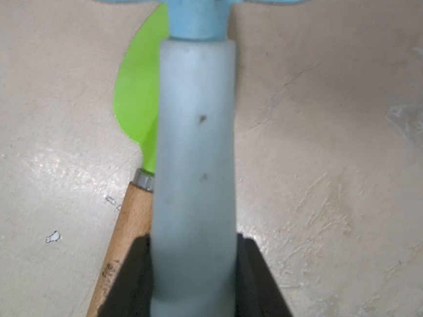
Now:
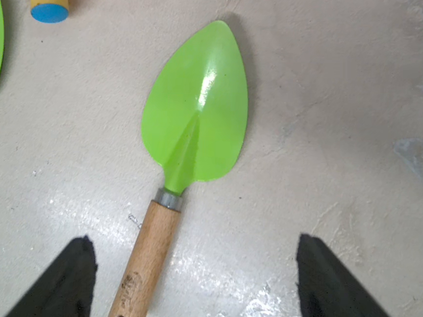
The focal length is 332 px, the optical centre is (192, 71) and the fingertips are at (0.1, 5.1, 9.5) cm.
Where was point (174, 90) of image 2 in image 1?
[148, 62]
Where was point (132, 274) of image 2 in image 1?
[113, 263]
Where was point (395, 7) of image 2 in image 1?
out of view
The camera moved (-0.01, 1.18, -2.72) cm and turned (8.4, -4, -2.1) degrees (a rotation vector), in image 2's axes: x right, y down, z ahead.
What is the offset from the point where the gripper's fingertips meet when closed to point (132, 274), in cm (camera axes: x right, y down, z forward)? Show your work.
Match in image 1: (113, 263)
Lens distortion: small
Without the rotation = (113, 263) rotated by (-8.4, 4, 2.1) degrees = (122, 328)
Disparity in y = 328 - 274 = 54 px
Pixels from centre = 328 - 71 = 257 px
Depth = (focal length × move down - pixels from centre × move ahead) / disparity = (332 × 1.18 - 257 × (-2.72)) / 54 = (391.76 - (-699.04)) / 54 = 1090.8 / 54 = 20.2 cm
Right of the camera ≈ -3.7 cm
Down from the camera ≈ 11.6 cm
From the fingertips = (right, down, depth) - fingertips = (-3.7, 11.6, 20.2) - (0.1, 5.1, 9.5) = (-3.8, 6.5, 10.7) cm
Between the fingers? no
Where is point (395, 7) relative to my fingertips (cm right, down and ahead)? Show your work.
Match in image 1: out of view, so can't triangulate
Depth ≈ 22.5 cm
Right of the camera ≈ 13.8 cm
Down from the camera ≈ -4.1 cm
From the fingertips = (right, down, depth) - fingertips = (13.8, -4.1, 22.5) - (0.1, 5.1, 9.5) = (13.7, -9.2, 13.0) cm
Between the fingers? no
